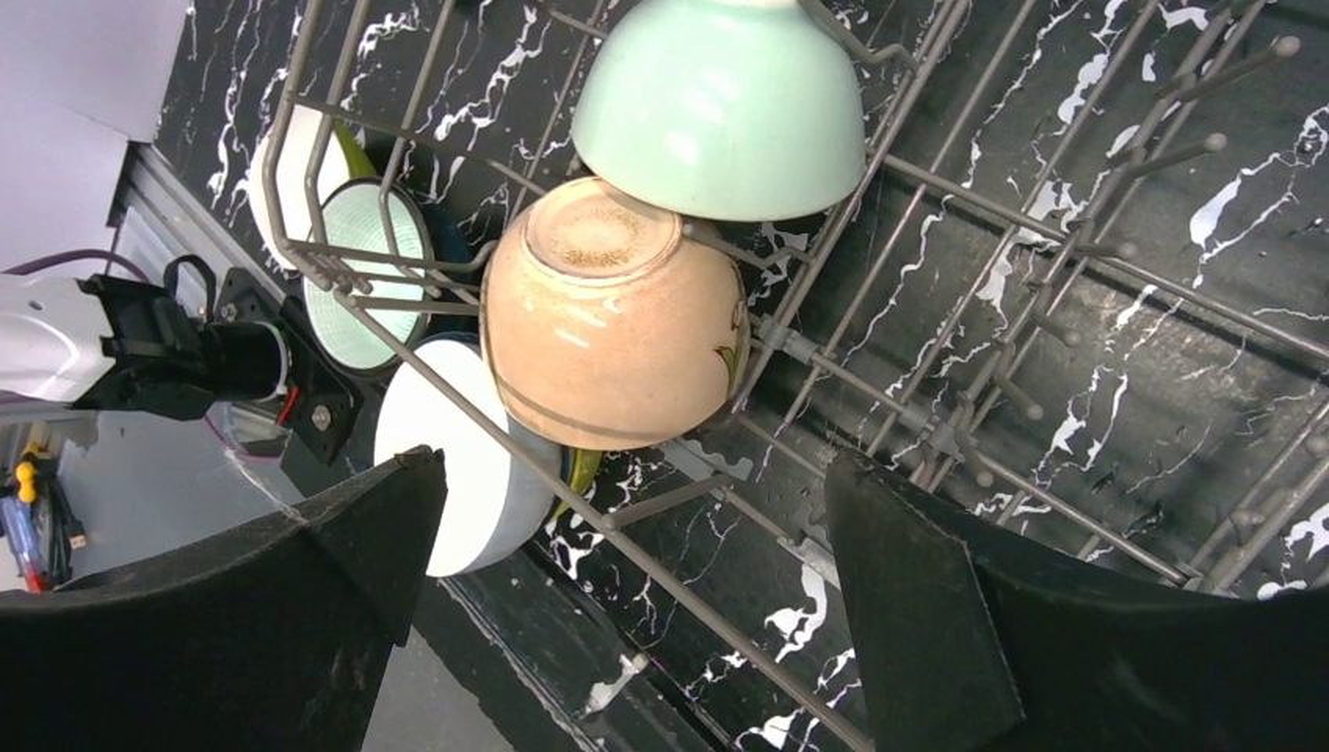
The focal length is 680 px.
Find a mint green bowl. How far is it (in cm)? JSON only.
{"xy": [717, 118], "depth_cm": 22.9}
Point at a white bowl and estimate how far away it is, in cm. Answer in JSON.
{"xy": [500, 500], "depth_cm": 30.3}
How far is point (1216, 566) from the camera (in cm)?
26.8
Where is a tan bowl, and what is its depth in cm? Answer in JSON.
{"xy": [611, 298], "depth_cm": 23.5}
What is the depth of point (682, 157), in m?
0.234
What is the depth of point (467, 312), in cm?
32.5
